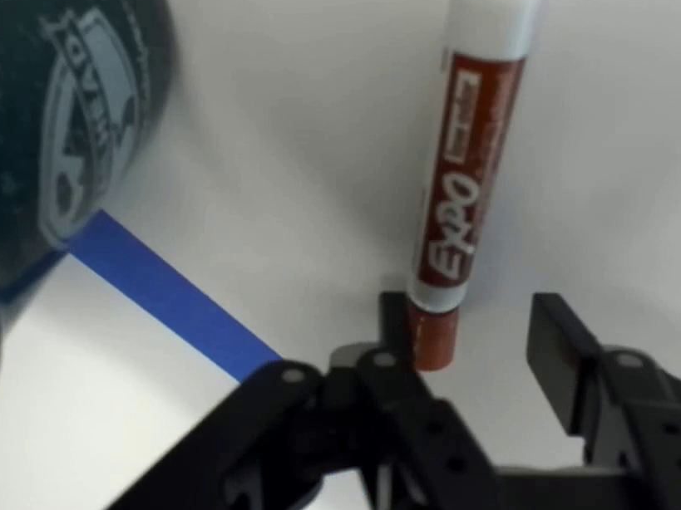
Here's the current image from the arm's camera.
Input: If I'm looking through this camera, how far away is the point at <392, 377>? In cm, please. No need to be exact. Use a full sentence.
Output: From the viewpoint of this photo, the point at <392, 377> is 12 centimetres away.
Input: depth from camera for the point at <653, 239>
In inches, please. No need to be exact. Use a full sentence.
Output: The estimated depth of the point at <653, 239> from the camera is 7 inches.
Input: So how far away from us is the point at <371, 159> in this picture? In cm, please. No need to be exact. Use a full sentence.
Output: Seen from the camera, the point at <371, 159> lies at a depth of 16 centimetres.
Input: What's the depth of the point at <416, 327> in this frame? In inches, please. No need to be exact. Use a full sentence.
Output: The estimated depth of the point at <416, 327> from the camera is 7 inches.
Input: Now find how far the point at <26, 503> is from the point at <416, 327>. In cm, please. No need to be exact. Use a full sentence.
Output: The estimated distance from the point at <26, 503> to the point at <416, 327> is 24 centimetres.
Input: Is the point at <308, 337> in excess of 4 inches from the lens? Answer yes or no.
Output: Yes.
